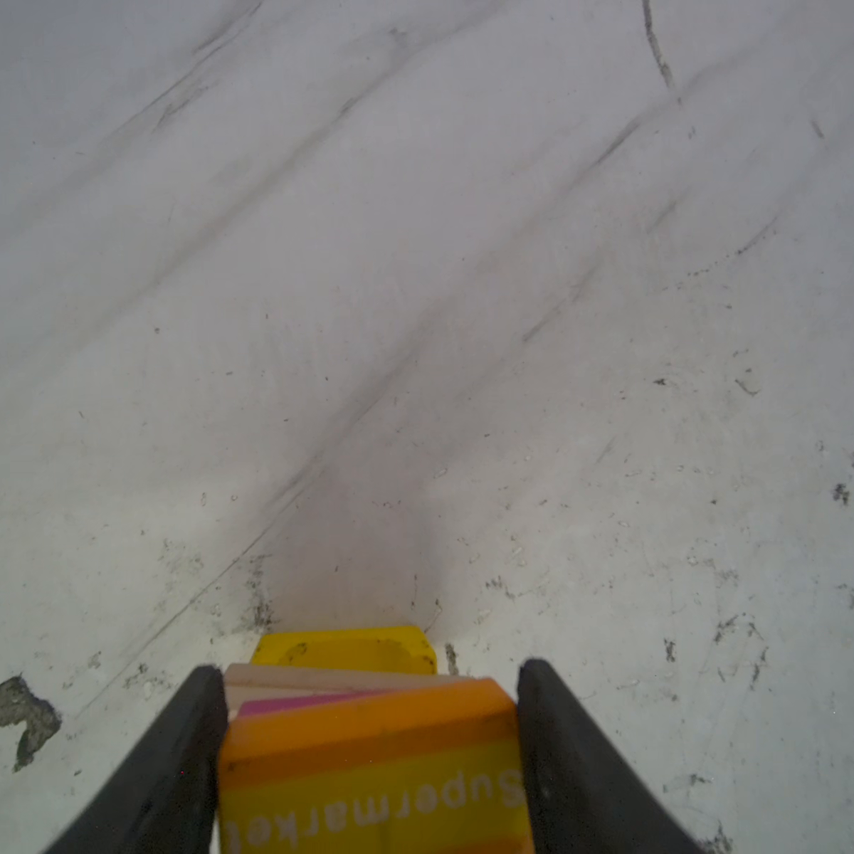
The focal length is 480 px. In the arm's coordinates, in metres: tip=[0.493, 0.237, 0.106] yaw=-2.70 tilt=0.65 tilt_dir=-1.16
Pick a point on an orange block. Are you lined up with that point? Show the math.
Orange block: at (386, 772)
Going straight down, the gripper lands at: (360, 687)
Error right in the picture ≈ 0.004 m
Error up in the picture ≈ -0.005 m
Picture right, in the arm's axes = (cos(yaw), sin(yaw)) = (cos(-2.70), sin(-2.70)) = (-0.904, -0.427)
Picture up, in the arm's axes = (-sin(yaw), cos(yaw)) = (0.427, -0.904)
Move = error right × picture right + error up × picture up = 0.004 × (-0.904, -0.427) + (-0.005) × (0.427, -0.904) = (-0.006, 0.003) m
Target = tip + move = (0.493, 0.237) + (-0.006, 0.003) = (0.487, 0.240) m
Length of the move = √((-0.006)² + 0.003²) = 0.007 m
Lined up (within 0.02 m)? 0.007 < 0.02, so yes
